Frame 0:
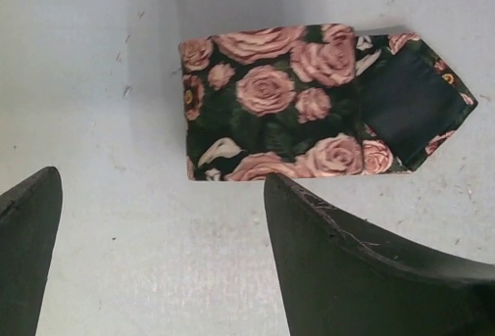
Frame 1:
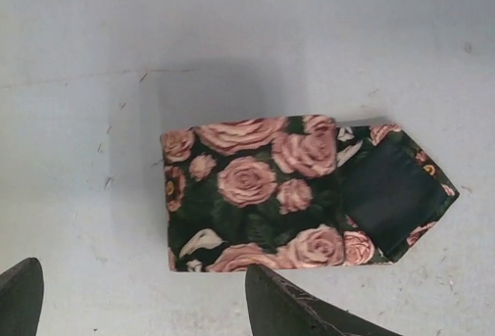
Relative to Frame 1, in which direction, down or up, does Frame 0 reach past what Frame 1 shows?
down
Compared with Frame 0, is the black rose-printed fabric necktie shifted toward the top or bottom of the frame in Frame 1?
bottom
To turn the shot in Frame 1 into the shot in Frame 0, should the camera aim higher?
no
